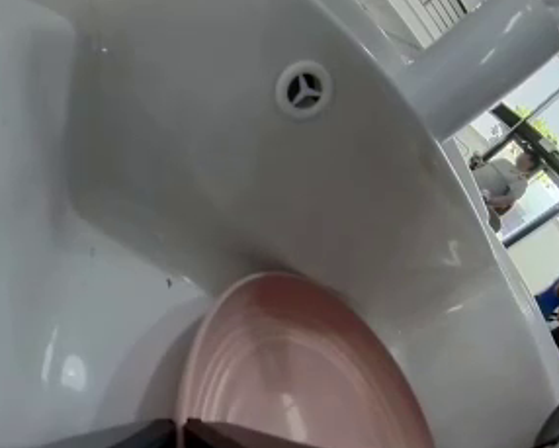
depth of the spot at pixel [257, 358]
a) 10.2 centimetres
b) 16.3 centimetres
b
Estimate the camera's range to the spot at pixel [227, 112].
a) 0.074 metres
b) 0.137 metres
b
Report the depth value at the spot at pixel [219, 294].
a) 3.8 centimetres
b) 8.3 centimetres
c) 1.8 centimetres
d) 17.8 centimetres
d
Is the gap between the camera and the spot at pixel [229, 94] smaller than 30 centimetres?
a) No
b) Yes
b
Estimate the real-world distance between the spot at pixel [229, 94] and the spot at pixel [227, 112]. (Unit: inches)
0.3 inches
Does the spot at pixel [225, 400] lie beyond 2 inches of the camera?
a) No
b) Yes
b
